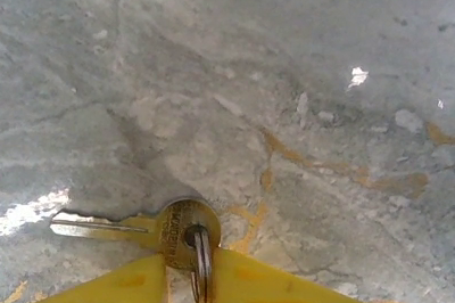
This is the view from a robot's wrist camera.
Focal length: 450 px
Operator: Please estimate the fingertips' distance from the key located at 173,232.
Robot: 11mm.
